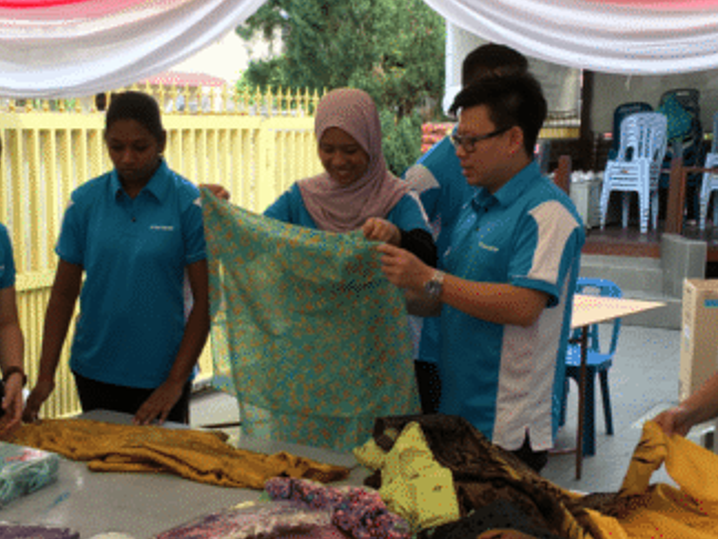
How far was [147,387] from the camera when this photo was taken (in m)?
3.13

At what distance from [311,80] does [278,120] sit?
7135mm

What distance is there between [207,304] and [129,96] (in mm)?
649

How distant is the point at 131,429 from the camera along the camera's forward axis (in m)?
2.78

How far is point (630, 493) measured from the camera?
2234 millimetres

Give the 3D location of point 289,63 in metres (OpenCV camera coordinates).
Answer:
(-1.01, -2.96, 14.80)

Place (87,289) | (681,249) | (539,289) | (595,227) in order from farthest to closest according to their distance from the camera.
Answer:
(595,227), (681,249), (87,289), (539,289)

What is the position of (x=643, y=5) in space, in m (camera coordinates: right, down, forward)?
(0.88, -0.82, 3.25)

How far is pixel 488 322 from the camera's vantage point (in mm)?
2598

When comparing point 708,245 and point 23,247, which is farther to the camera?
point 708,245

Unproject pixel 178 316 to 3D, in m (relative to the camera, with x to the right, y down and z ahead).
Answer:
(-0.55, 0.14, 3.11)

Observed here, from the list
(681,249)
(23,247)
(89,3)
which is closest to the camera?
(89,3)

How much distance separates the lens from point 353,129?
9.36 feet

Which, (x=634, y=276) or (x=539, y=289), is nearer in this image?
(x=539, y=289)

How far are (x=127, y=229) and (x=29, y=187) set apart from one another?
333 centimetres

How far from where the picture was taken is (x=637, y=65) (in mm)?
3434

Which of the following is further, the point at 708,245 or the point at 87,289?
the point at 708,245

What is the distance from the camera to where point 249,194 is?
764cm

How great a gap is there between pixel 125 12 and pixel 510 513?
8.47 ft

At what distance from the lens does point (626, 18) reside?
10.8ft

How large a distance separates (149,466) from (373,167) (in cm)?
106

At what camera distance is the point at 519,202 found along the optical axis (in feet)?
8.53

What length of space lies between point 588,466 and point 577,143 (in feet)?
29.3
